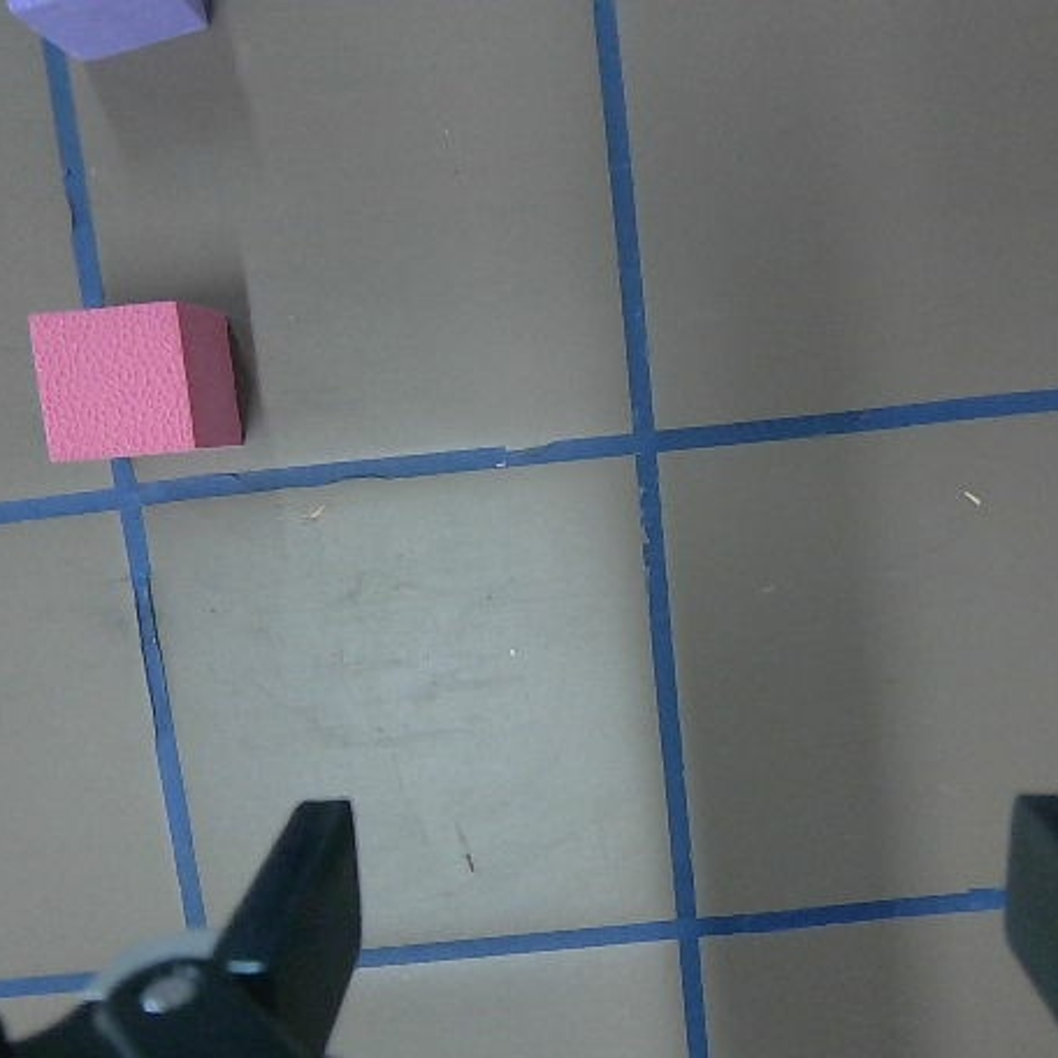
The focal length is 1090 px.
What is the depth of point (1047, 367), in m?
0.489
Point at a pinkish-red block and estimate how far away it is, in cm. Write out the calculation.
Position in the image: (133, 377)
Edge pixels: (41, 389), (230, 371)
Apparent span = sqrt((230 - 41)^2 + (389 - 371)^2) = 190 px
Actual span: about 7.5 cm
Depth = focal length * actual span / apparent span = 1090 * 7.5 / 190 = 43.0 cm
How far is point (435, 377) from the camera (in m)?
0.492
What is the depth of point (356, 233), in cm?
48.2
